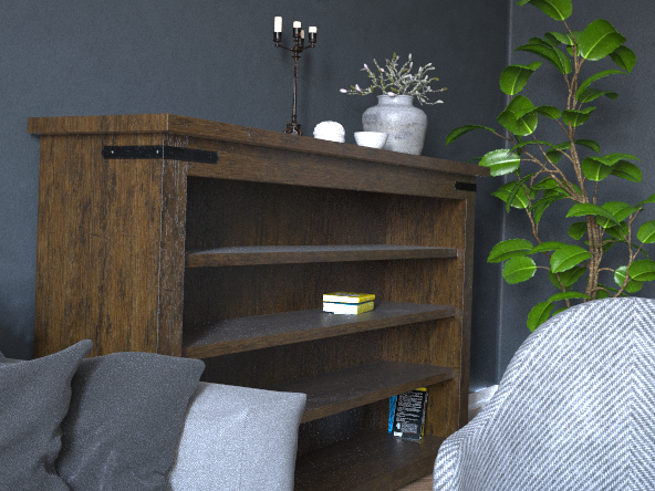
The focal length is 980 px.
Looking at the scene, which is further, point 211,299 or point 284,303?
point 284,303

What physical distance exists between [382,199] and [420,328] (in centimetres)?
55

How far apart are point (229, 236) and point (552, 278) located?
175cm

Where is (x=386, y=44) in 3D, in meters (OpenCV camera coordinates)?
(0.25, -0.84, 4.07)

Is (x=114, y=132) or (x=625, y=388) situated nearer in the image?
(x=625, y=388)

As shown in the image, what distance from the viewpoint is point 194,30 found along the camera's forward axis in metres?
3.02

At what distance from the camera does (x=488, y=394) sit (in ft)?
16.9

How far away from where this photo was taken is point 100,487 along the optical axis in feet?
5.67

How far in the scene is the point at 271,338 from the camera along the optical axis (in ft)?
9.04

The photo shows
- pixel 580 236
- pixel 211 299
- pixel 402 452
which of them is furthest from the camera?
pixel 580 236

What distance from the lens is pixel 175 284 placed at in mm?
2348

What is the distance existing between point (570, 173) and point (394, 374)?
75.3 inches

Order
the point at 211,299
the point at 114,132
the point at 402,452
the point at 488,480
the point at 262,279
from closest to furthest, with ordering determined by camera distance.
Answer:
1. the point at 488,480
2. the point at 114,132
3. the point at 211,299
4. the point at 262,279
5. the point at 402,452

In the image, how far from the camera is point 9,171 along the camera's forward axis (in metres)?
2.45

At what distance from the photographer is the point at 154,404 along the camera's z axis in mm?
1805

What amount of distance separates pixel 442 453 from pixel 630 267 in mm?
2330

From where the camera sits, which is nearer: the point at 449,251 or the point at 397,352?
the point at 449,251

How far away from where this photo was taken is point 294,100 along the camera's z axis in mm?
3260

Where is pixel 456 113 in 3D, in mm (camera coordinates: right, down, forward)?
(621, -637, 4689)

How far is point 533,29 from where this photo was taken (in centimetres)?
514

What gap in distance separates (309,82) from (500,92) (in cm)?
188

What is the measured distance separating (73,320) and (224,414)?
28.8 inches

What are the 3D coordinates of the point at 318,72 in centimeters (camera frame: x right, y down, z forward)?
(-3, -64, 363)
